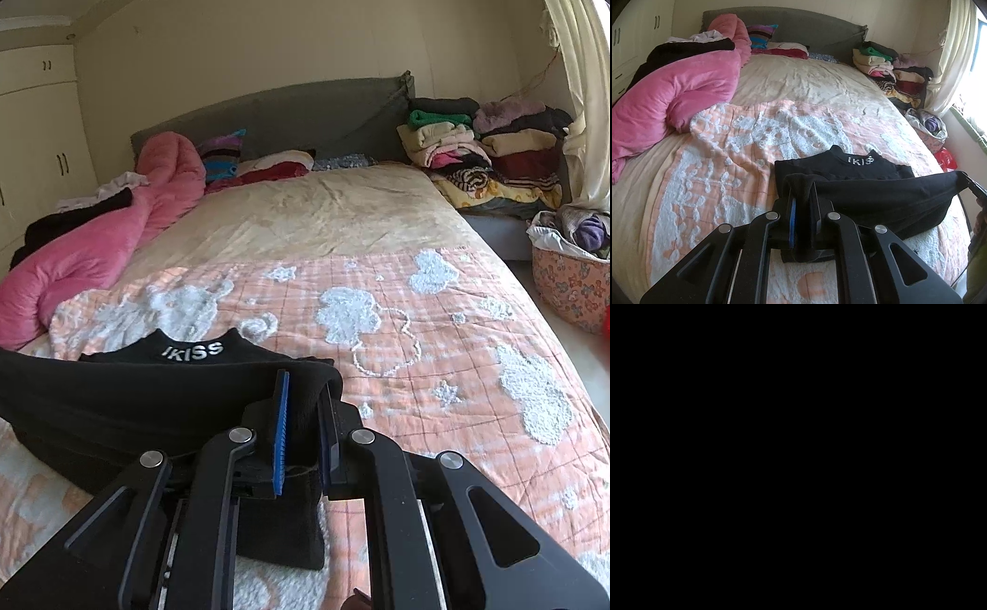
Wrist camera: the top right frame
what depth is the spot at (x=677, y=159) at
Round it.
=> around 11 in
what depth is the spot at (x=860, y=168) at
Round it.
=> around 14 in
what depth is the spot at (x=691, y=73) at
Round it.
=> around 14 in
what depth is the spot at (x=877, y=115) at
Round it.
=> around 27 in
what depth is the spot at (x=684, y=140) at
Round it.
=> around 13 in
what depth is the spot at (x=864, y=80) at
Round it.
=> around 44 in
